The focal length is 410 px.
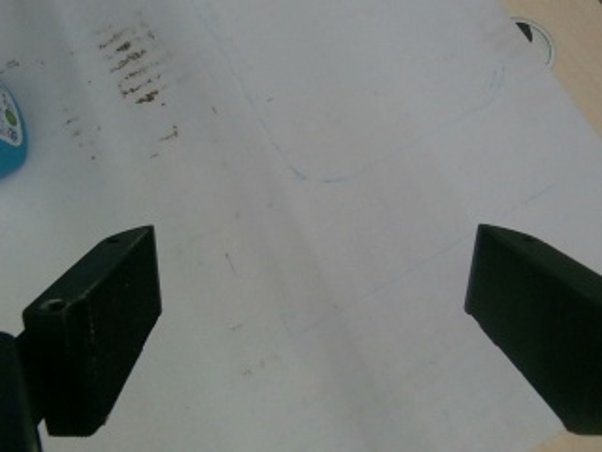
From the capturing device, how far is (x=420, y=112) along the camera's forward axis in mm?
290

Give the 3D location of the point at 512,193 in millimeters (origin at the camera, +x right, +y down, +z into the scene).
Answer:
(141, -22, 281)

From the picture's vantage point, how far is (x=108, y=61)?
283mm

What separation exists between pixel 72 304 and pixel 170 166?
21.8cm

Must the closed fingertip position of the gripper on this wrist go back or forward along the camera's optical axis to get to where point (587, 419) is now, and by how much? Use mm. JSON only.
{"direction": "back", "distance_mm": 40}

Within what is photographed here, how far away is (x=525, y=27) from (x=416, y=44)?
0.343 feet

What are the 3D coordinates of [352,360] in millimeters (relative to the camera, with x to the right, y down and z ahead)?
(31, 82, 250)

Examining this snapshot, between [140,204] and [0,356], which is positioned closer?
[0,356]

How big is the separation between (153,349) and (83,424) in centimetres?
18.8

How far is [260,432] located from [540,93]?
29.6 cm

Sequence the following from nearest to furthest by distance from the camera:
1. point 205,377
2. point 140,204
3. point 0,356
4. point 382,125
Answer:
point 0,356
point 205,377
point 140,204
point 382,125

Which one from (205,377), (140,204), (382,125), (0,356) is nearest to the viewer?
(0,356)

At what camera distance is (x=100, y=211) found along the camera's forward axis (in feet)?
0.851

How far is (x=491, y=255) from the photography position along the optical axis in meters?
0.095

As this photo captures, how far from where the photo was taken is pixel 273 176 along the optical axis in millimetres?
272

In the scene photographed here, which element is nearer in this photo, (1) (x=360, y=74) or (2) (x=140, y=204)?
(2) (x=140, y=204)

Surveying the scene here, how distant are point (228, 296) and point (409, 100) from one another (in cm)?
18.3

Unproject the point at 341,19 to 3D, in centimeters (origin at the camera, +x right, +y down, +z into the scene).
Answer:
(2.9, -15.2, 30.2)

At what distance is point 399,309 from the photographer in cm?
25.9

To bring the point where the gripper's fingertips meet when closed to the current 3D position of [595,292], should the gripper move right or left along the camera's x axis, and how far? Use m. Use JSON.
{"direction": "right", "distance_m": 0.048}

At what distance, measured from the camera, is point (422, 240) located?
269 mm

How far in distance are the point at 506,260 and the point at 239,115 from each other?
225mm

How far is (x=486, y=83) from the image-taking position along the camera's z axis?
29.8cm

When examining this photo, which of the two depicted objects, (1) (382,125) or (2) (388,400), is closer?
(2) (388,400)

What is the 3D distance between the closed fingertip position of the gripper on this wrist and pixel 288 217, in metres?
0.155

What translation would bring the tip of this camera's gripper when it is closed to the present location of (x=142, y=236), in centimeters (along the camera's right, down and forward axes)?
(-3.7, -0.4, -2.3)

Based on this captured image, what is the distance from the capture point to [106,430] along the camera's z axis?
9.14 inches
